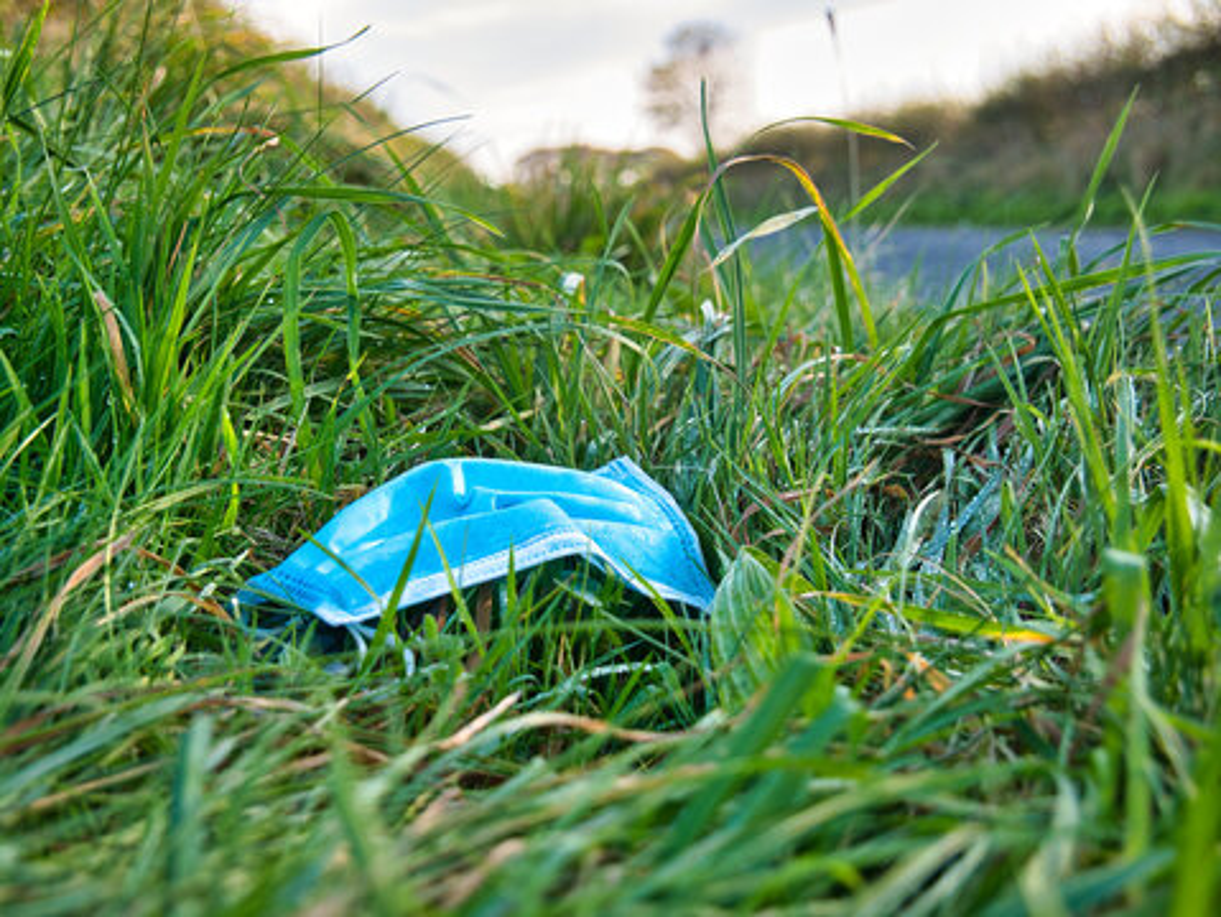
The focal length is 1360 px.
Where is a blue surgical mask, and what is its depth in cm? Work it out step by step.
Pixel: (488, 536)
Endpoints: (238, 597), (686, 520)
Size in the image = √((686 − 238)² + (597 − 520)²) = 455 px
Real size ≈ 16.0 cm
Depth = focal length × real size / size in the image = 1360 × 16.0 / 455 = 47.8 cm
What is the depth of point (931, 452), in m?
0.564
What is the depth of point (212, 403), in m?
0.475
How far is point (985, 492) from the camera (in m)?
0.495
